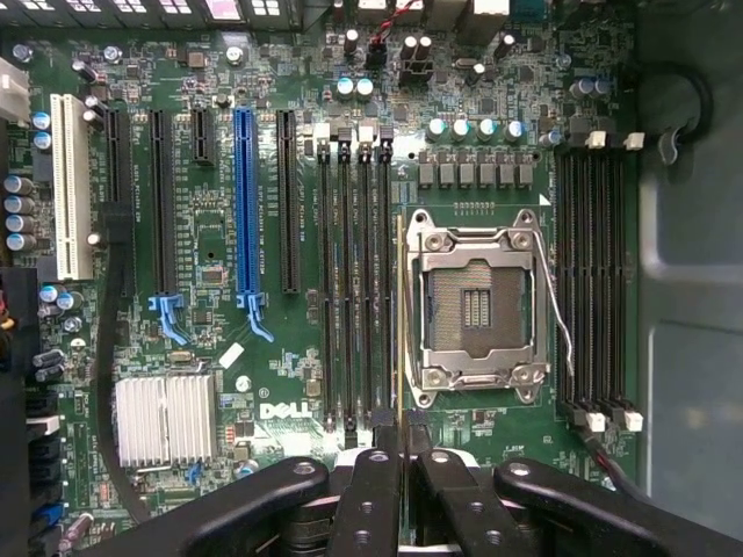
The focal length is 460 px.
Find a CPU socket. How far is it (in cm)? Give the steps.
Position in the image: (476, 289)
Opposite edges: (477, 229), (477, 388)
Apparent size = 388 - 229 = 159 px
Actual size ~ 8.2 cm
Distance = focal length * actual size / apparent size = 460 * 8.2 / 159 = 23.7 cm
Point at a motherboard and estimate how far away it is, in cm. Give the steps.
Position in the image: (377, 202)
Opposite edges: (37, 287), (636, 240)
Apparent size = sqrt((636 - 37)**2 + (287 - 240)**2) = 601 px
Actual size ~ 31.0 cm
Distance = focal length * actual size / apparent size = 460 * 31.0 / 601 = 23.7 cm
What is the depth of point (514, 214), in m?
0.240
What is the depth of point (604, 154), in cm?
23.5
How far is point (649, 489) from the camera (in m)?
0.245
